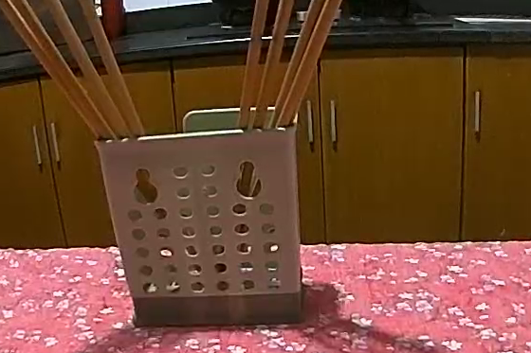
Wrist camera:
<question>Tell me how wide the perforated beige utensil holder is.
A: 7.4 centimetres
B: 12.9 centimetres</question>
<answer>B</answer>
